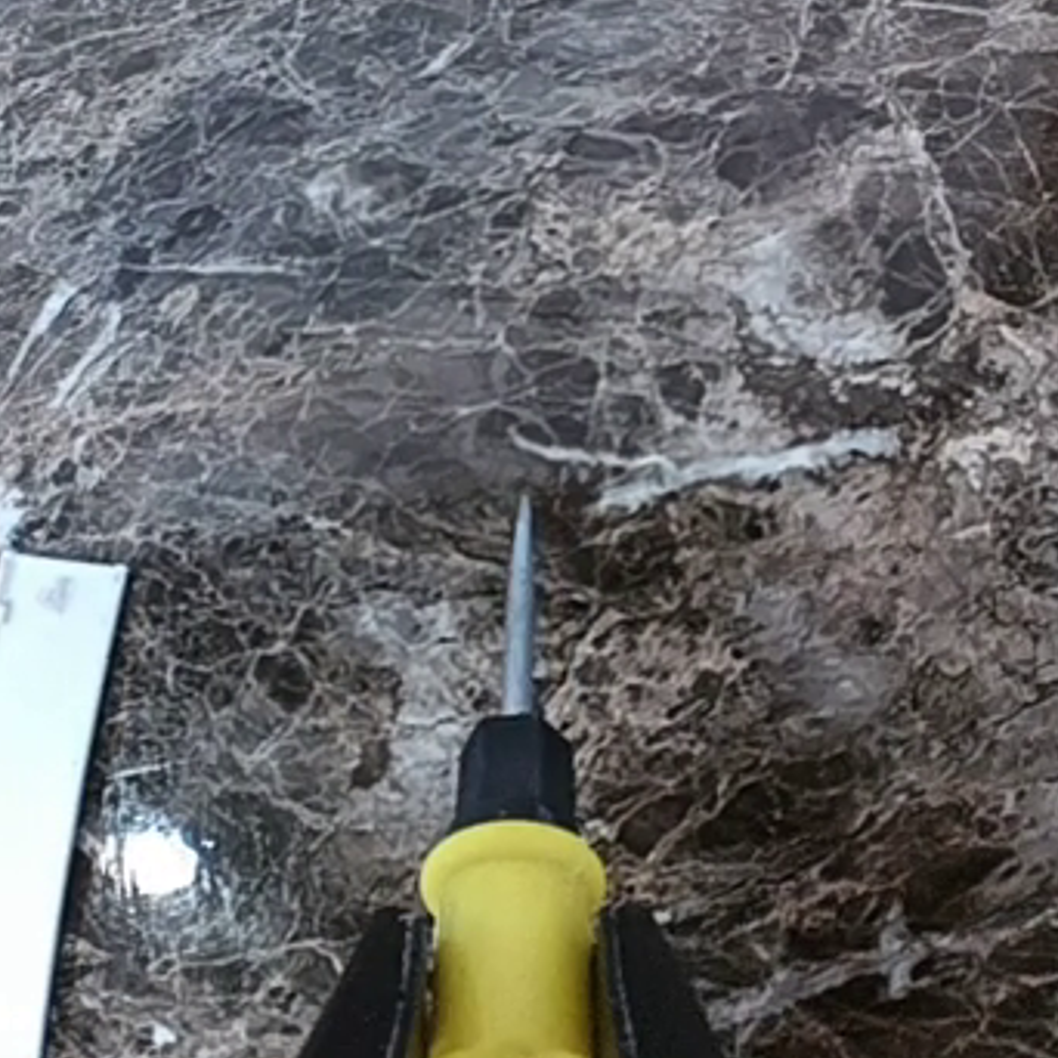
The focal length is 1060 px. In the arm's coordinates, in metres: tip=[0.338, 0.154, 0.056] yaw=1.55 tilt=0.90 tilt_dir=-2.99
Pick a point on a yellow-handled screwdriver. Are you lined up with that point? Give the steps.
Yellow-handled screwdriver: pixel (521, 1016)
Where the gripper would land if lowered vertically: (513, 952)
Offset right in the image ≈ 0.003 m
Offset up in the image ≈ -0.004 m
Image right, in the arm's axes = (cos(yaw), sin(yaw)) = (cos(1.55), sin(1.55)) = (0.021, 1.000)
Image up, in the arm's axes = (-sin(yaw), cos(yaw)) = (-1.000, 0.021)
Move = offset right × image right + offset up × image up = 0.003 × (0.021, 1.000) + (-0.004) × (-1.000, 0.021) = (0.004, 0.003) m
Goal = tip + move = (0.338, 0.154) + (0.004, 0.003) = (0.342, 0.157) m
Length of the move = √(0.004² + 0.003²) = 0.005 m
Lined up (within 0.02 m)? 0.005 < 0.02, so yes
